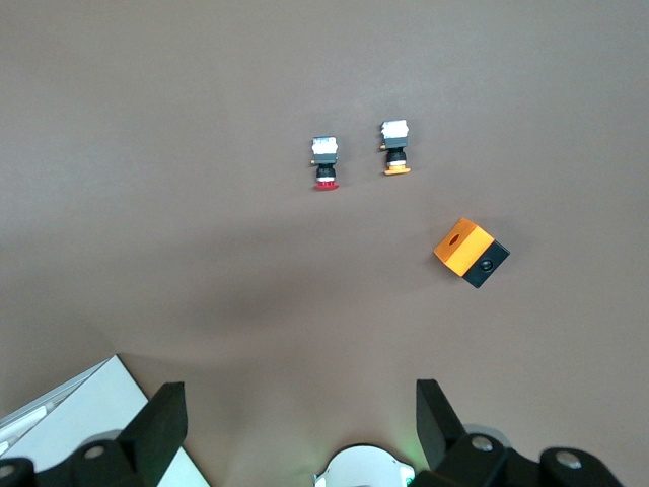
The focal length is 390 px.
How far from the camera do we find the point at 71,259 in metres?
0.663

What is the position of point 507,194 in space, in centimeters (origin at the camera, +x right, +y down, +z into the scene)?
(28.3, -7.9, 61.1)

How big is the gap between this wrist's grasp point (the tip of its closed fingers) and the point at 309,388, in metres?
0.576

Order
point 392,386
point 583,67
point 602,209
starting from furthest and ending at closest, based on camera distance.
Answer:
1. point 392,386
2. point 602,209
3. point 583,67

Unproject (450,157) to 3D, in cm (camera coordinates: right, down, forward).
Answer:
(19.0, -13.4, 60.1)

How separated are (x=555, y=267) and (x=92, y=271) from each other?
774 mm

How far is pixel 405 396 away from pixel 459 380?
0.100 meters

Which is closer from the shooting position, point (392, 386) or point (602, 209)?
point (602, 209)

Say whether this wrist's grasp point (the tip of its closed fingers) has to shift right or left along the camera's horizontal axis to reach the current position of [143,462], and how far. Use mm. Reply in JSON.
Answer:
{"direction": "left", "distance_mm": 44}

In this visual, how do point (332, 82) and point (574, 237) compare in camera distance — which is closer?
point (332, 82)

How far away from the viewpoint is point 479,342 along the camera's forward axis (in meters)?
0.672

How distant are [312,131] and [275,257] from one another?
210mm

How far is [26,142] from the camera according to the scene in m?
0.619

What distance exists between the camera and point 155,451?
0.125m

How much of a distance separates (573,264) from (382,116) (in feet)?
1.285

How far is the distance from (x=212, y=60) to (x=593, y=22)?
1.802ft

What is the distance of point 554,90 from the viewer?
572 mm

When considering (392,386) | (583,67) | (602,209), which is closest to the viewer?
(583,67)

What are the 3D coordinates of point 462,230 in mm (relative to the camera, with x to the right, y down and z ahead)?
(205, -21, 589)

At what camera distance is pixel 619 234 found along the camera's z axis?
61.9 cm

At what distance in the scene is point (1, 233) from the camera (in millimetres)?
655

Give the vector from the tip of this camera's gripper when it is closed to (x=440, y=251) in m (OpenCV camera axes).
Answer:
(0.188, -0.050, 0.447)

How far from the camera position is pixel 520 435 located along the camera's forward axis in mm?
714

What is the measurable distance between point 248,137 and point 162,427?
0.533 m

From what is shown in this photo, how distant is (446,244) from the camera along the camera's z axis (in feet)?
1.998

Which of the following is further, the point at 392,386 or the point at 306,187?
the point at 392,386

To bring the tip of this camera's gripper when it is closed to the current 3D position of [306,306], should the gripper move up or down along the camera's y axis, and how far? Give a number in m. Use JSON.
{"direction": "down", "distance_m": 0.045}
